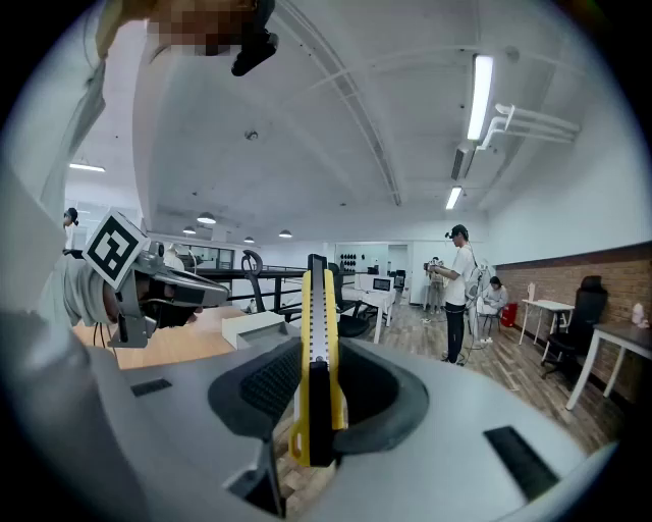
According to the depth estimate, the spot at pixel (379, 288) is 2.11 m from the camera.
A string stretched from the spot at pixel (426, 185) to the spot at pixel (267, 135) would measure 3.95 m.
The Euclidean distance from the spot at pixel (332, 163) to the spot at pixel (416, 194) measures 2.76 m.
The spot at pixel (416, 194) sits 4.01 m from the camera.
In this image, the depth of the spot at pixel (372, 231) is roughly 5.09 m.
